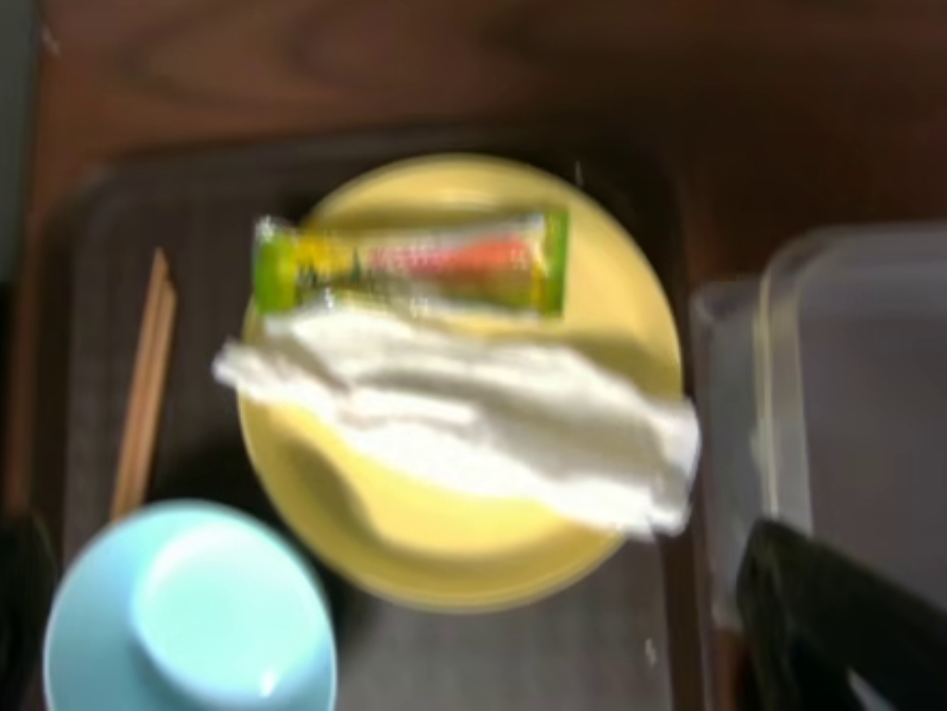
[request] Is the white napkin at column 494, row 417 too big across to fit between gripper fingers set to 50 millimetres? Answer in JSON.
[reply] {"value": true}
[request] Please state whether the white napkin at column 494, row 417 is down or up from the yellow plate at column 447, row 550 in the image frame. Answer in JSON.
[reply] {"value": "up"}
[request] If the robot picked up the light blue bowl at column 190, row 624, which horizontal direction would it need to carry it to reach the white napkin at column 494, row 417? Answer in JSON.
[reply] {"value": "right"}
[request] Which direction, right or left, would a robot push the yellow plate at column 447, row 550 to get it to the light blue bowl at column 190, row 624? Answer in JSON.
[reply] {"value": "left"}
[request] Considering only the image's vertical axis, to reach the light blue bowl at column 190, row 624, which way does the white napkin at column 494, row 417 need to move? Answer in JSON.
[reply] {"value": "down"}
